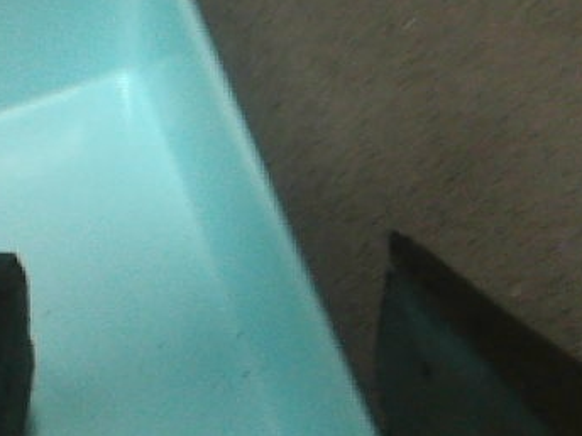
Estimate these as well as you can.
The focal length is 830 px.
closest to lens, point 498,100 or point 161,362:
Point 161,362
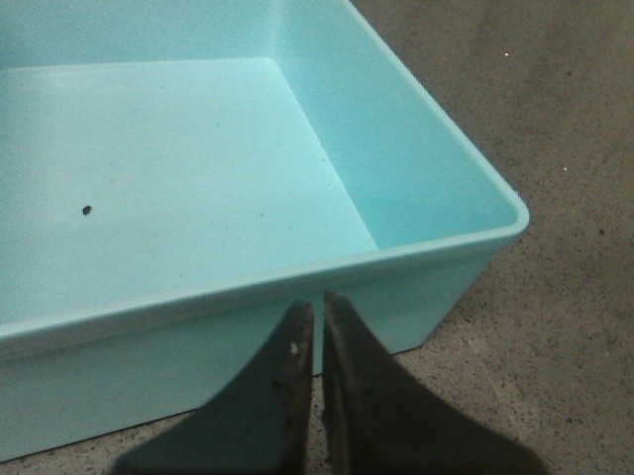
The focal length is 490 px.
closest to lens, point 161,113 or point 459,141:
Point 459,141
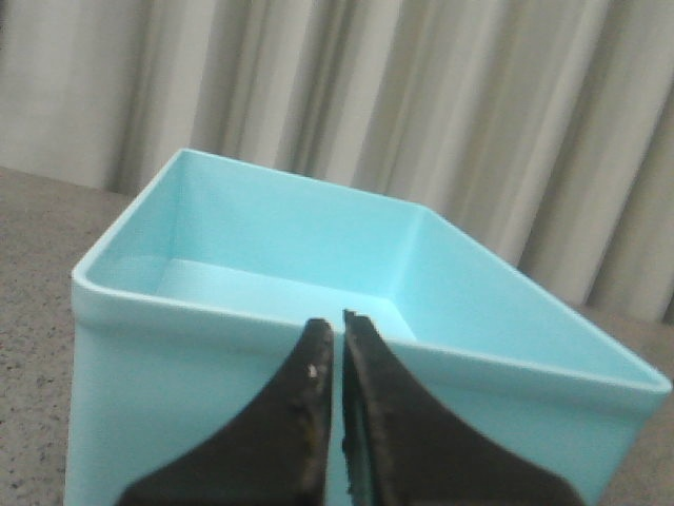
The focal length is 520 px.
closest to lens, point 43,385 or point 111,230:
Point 111,230
